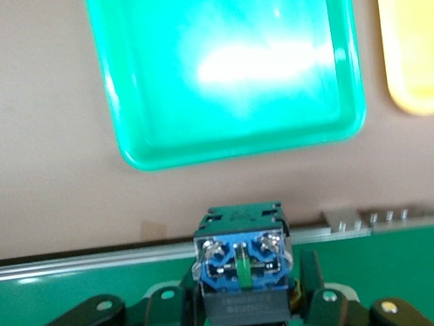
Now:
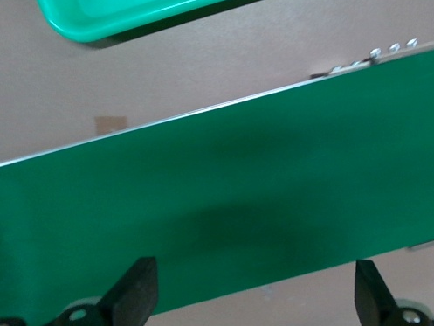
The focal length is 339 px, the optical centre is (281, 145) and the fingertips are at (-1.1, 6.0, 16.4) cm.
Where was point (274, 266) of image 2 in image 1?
out of view
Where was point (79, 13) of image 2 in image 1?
[144, 145]
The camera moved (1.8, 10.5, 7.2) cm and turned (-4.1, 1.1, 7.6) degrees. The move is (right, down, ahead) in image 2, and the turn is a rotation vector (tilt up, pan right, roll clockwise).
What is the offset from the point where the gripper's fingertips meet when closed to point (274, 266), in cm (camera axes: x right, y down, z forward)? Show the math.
Match in image 1: out of view, so can't triangulate
Depth ≈ 27.0 cm
Right of the camera = (x − centre x) × depth ÷ focal length = (274 − 281) × 27.0 ÷ 339 = -0.6 cm
Down from the camera = (y − centre y) × depth ÷ focal length = (266 − 145) × 27.0 ÷ 339 = 9.6 cm
Offset = (right, down, depth) − fingertips = (-0.6, 9.6, 27.0) − (-1.1, 6.0, 16.4) = (0.5, 3.6, 10.6) cm
Between the fingers? no
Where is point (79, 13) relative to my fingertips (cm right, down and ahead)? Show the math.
Match in image 1: (144, 145)
Lens distortion: small
Corrected for the turn = (144, 145) rotated by (4.1, -1.1, -7.6) degrees = (136, 139)
Disparity in y = 139 − 13 = 126 px
Pixels from centre = 139 − 145 = -6 px
Depth = (focal length × move down − pixels from centre × move ahead) ÷ disparity = (339 × 10.5 − (-6) × 7.2) ÷ 126 = (3559.5 − (-43.2)) ÷ 126 = 3602.7 ÷ 126 = 28.6 cm
Right of the camera ≈ -17.3 cm
Down from the camera ≈ -11.3 cm
Offset = (right, down, depth) − fingertips = (-17.3, -11.3, 28.6) − (-1.1, 6.0, 16.4) = (-16.2, -17.3, 12.2) cm
Between the fingers? no
